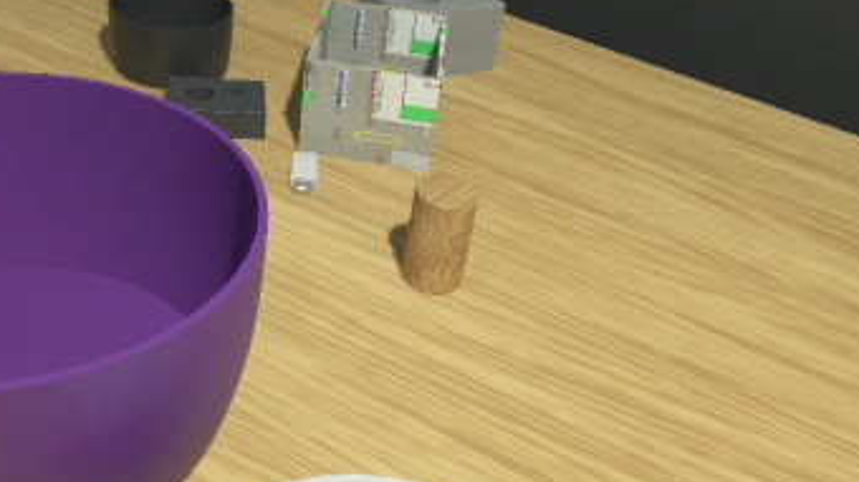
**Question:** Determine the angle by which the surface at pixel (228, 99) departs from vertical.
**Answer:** 90 deg

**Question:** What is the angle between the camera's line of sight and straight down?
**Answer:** 55 deg

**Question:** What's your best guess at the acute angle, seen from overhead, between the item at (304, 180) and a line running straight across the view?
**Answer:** 86 deg

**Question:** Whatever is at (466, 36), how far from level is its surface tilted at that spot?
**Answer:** 90 deg

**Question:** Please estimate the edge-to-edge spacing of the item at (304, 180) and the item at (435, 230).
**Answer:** 9 centimeters

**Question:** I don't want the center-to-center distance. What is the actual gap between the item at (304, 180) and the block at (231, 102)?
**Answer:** 3 centimeters

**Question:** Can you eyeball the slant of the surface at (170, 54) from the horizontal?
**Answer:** 88 deg

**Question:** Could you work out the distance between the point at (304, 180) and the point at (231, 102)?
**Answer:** 9 centimeters

